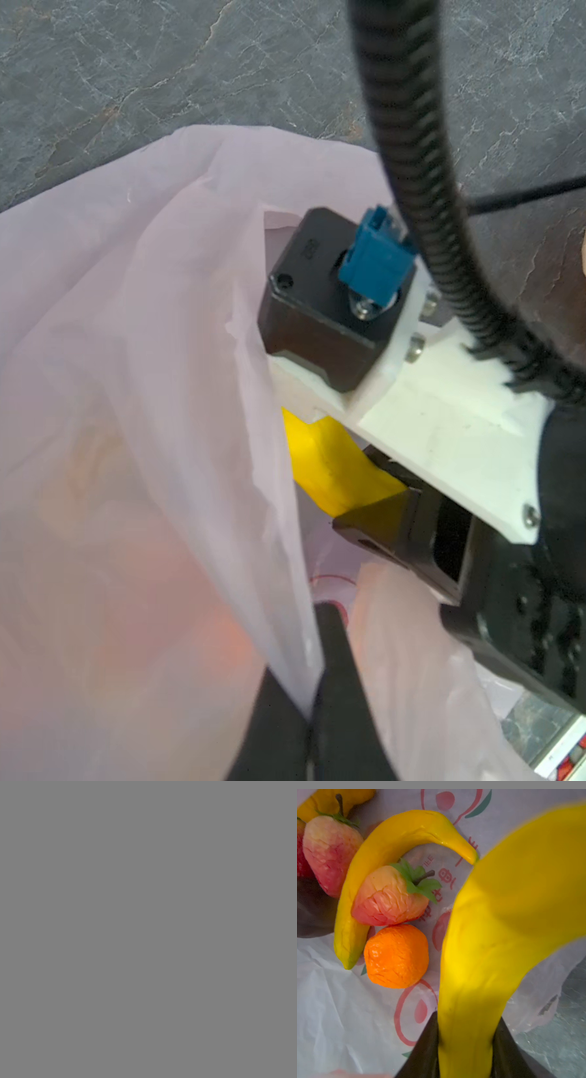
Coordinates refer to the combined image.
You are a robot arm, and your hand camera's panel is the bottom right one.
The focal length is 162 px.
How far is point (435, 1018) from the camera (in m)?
0.085
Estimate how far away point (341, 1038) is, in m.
0.200
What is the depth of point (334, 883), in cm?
15.8
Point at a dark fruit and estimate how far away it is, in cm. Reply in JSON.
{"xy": [300, 909], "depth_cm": 15.5}
